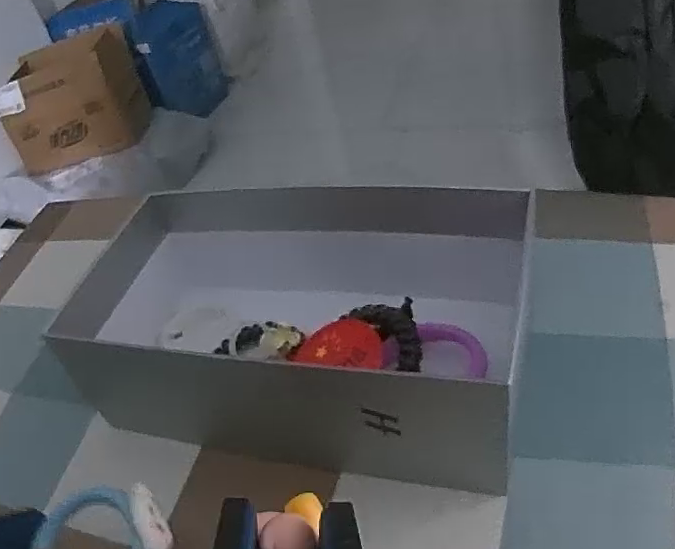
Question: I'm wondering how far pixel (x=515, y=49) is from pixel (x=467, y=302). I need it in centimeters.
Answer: 139 cm

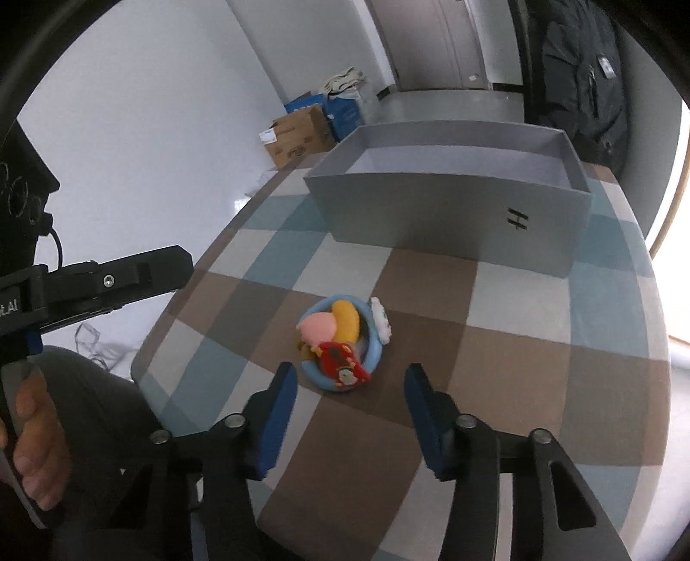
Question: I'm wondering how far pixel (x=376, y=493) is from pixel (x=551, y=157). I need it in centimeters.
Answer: 25 cm

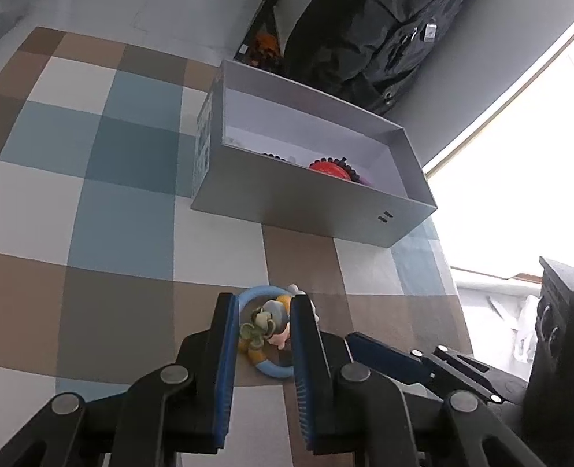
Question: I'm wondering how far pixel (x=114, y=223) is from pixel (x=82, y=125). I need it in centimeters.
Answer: 9 cm

